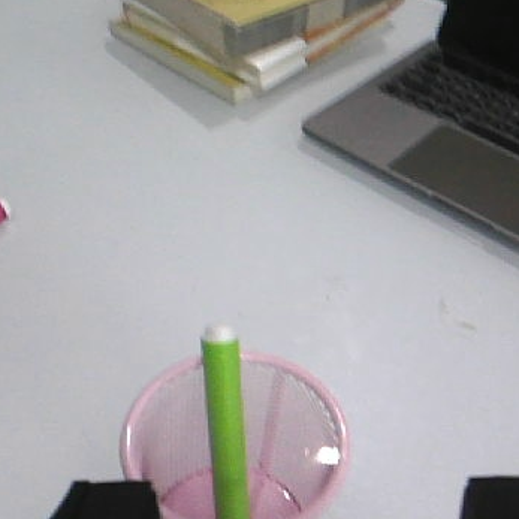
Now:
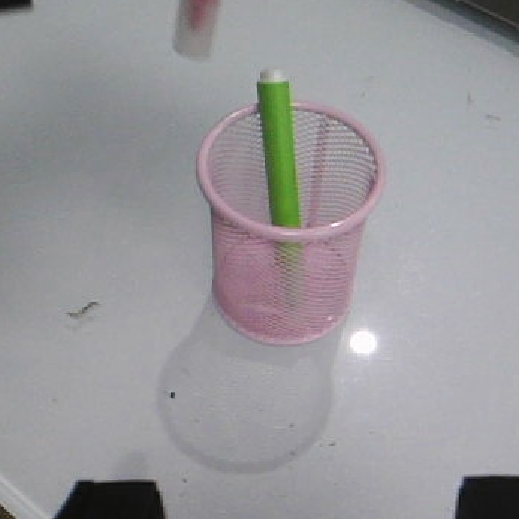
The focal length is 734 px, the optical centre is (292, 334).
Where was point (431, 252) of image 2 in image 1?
[403, 495]
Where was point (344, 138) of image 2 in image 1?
[302, 395]
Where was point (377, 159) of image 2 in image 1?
[339, 431]
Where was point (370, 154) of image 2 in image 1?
[330, 418]
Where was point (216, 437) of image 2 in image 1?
out of view
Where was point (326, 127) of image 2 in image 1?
[282, 383]
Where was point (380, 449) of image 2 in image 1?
out of view
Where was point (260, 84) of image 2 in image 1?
[205, 344]
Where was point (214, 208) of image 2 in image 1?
hidden
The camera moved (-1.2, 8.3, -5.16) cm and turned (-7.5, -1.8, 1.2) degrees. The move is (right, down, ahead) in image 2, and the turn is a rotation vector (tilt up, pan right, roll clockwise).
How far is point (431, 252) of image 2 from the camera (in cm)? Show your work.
Match in image 1: (403, 495)
Lens distortion: small
Without the rotation = (403, 495) rotated by (7.5, 1.8, -1.2) degrees = (427, 395)
Parallax in y = 395 - 252 = 143 px
Pixels from centre = 395 - 334 = 61 px
Depth = (focal length * move down - pixels from centre * move ahead) / parallax = (734 * 8.3 - 61 * (-5.16)) / 143 = (6092.2 - (-314.76)) / 143 = 6406.96 / 143 = 44.8 cm
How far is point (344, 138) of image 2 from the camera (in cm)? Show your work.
Match in image 1: (302, 395)
Lens distortion: small
Without the rotation = (302, 395) rotated by (7.5, 1.8, -1.2) degrees = (325, 298)
Parallax in y = 298 - 138 = 160 px
Pixels from centre = 298 - 334 = -36 px
Depth = (focal length * move down - pixels from centre * move ahead) / parallax = (734 * 8.3 - (-36) * (-5.16)) / 160 = (6092.2 - 185.76) / 160 = 5906.44 / 160 = 36.9 cm
